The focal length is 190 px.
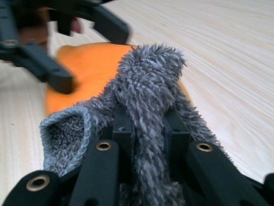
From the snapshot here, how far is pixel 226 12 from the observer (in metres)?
0.395

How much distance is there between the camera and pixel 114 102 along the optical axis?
91mm

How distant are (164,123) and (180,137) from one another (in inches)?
0.40

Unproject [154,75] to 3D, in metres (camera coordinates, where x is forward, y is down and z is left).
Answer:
(0.089, -0.013, -0.008)

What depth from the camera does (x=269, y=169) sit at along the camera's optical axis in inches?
6.70

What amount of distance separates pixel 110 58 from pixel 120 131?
0.288 feet

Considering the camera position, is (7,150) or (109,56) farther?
(7,150)

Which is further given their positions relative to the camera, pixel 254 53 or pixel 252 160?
pixel 254 53

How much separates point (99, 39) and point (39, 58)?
10.59 inches

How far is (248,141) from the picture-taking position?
19.0 centimetres

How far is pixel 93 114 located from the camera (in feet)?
0.287

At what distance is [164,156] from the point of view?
0.077 metres

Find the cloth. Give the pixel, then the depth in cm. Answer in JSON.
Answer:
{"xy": [149, 99], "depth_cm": 8.3}

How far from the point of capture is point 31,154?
200 mm

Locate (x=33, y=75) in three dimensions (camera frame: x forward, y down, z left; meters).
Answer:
(0.126, -0.020, 0.073)

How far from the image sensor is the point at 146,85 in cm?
8.6

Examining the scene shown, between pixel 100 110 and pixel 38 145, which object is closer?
pixel 100 110

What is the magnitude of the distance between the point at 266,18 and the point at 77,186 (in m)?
0.441
